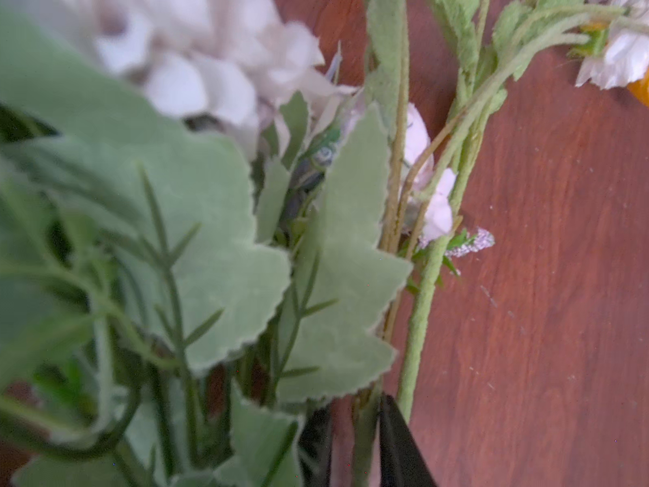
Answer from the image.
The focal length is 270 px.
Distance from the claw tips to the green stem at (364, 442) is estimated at 0.4 inches.
